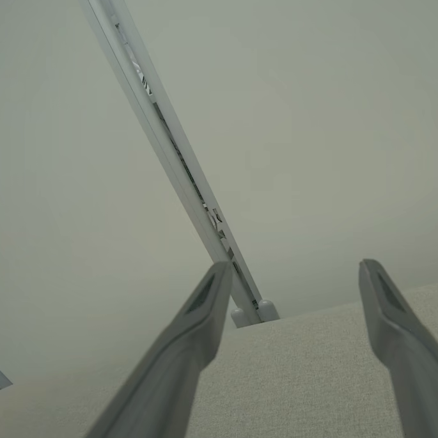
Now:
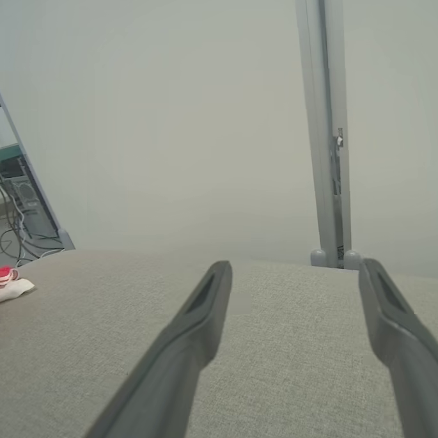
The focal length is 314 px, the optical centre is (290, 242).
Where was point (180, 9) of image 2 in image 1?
[48, 150]
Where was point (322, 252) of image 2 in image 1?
[240, 310]
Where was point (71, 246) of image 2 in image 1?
[6, 381]
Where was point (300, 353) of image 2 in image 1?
[194, 419]
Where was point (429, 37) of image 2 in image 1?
[252, 129]
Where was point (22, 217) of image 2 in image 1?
out of view
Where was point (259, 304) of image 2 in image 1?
hidden
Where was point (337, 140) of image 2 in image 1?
[215, 218]
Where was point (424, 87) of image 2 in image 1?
[264, 164]
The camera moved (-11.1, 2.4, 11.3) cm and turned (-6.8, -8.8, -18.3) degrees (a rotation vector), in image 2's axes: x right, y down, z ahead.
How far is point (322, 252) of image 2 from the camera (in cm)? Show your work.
In image 1: (240, 310)
Lens distortion: small
With the camera's turn undone = (240, 310) rotated by (6.8, 8.8, 18.3) degrees = (276, 261)
Disparity in x = 276 − 322 = -46 px
Pixels from centre = 276 − 290 = -14 px
Depth = (focal length × move right − pixels from centre × move ahead) ÷ disparity = (314 × (-11.1) − (-14) × 11.3) ÷ (-46) = (-3485.4 − (-158.2)) ÷ (-46) = -3327.2 ÷ (-46) = 72.3 cm
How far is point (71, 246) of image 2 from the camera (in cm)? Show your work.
In image 1: (6, 381)
Lens distortion: too large to triangulate
Depth by eye ≈ 109.5 cm
